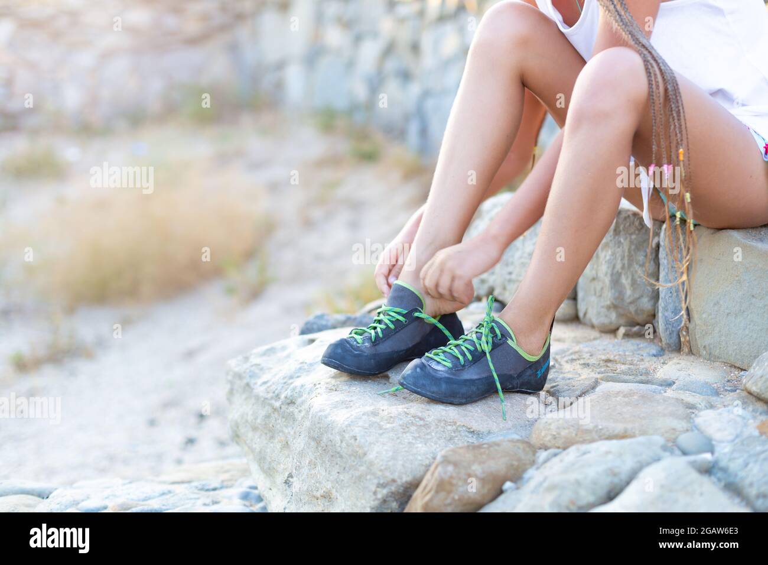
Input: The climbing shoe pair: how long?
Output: About 0.31 m
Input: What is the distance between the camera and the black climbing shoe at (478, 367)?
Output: About 1.56 m
